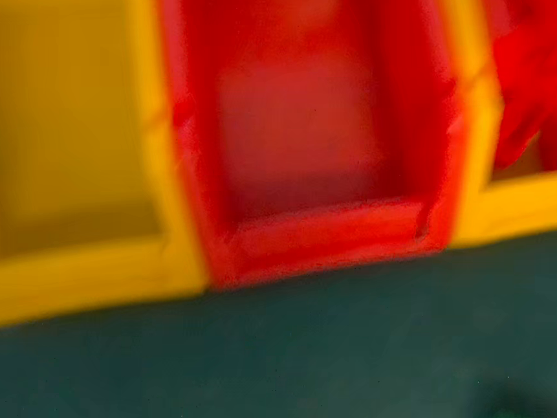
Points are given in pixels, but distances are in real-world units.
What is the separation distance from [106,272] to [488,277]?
0.654ft

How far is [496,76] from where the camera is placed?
216mm

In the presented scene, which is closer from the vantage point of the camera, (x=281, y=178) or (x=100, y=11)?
(x=281, y=178)

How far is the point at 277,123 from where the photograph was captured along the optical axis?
0.258 meters

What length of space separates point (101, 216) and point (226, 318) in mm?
85

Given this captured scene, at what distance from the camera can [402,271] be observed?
23.7 centimetres

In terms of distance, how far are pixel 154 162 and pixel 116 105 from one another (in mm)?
108

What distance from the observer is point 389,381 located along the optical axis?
0.225 meters

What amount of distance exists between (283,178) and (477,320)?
13.4cm

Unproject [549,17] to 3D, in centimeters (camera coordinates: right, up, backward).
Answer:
(15.0, 9.8, -22.6)

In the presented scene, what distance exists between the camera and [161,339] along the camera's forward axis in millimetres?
237

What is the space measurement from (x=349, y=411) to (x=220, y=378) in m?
0.071

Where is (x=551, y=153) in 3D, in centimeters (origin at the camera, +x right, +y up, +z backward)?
(15.4, 3.0, -22.7)

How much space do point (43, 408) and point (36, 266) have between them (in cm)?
7.7

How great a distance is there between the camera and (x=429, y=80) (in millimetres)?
190

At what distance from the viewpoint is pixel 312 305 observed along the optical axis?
23.6cm

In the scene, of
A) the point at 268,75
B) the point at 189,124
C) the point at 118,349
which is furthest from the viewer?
the point at 268,75

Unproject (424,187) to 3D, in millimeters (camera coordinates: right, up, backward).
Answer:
(75, 10, -213)

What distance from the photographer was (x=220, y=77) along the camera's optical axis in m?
0.264

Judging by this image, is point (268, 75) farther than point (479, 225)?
Yes

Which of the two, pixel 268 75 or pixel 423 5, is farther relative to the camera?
pixel 268 75

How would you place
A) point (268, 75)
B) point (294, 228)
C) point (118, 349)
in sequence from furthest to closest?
point (268, 75) → point (118, 349) → point (294, 228)

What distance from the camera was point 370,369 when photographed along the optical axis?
0.227 m
